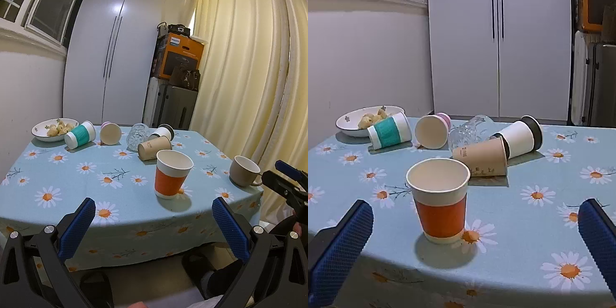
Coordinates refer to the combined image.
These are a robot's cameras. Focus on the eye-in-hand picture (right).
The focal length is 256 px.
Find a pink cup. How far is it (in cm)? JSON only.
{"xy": [432, 130], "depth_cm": 55.4}
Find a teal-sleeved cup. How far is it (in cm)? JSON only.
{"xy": [389, 132], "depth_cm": 55.3}
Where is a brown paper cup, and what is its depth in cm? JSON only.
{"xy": [482, 161], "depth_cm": 42.1}
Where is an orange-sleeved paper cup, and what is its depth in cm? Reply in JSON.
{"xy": [440, 201], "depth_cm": 26.5}
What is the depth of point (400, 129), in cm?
56.0
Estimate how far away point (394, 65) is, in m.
1.43
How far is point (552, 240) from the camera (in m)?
0.30
